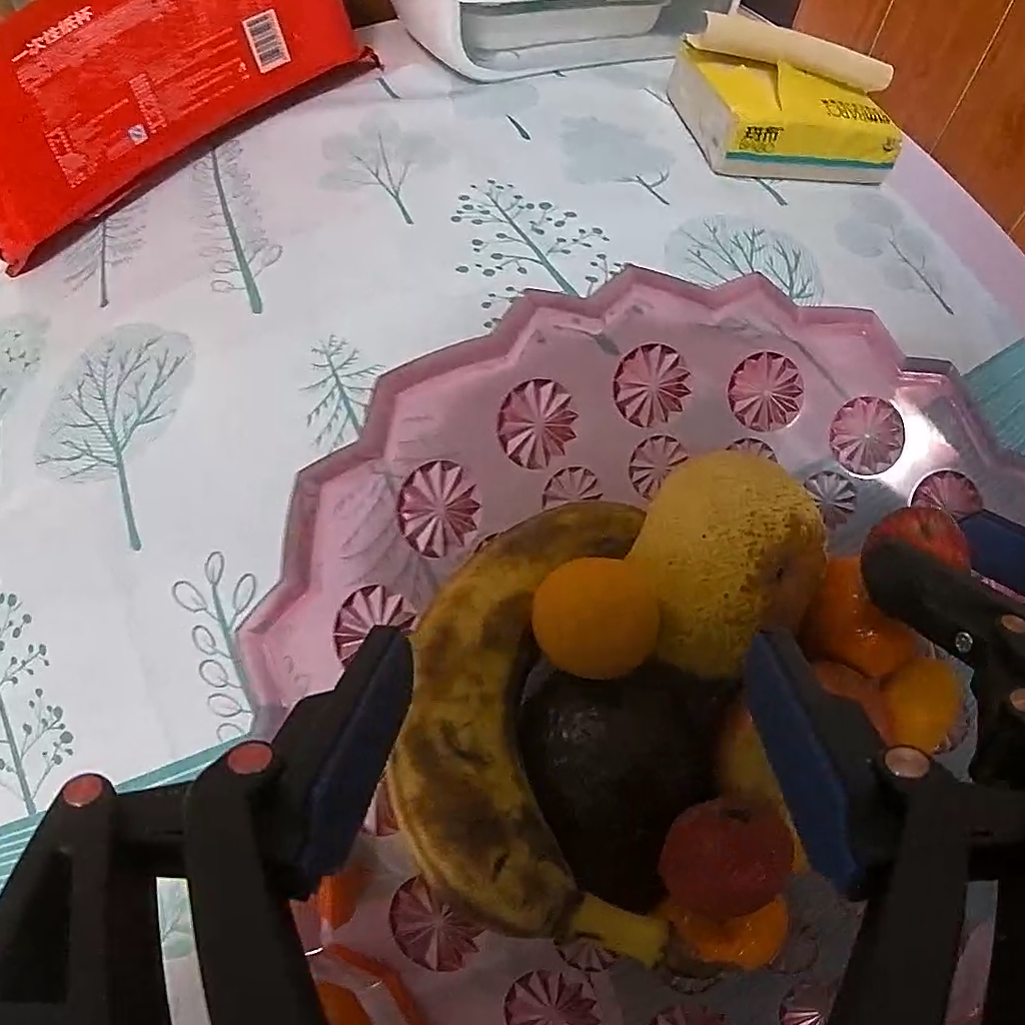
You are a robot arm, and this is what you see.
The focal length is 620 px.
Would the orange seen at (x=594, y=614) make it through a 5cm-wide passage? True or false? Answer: True
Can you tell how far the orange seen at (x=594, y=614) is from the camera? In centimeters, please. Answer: Roughly 14.8cm from the viewpoint.
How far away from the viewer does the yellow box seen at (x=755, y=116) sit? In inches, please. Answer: Estimated at 11.9in.
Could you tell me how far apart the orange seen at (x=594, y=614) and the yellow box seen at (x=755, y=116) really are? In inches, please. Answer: I'd say 12.1in.
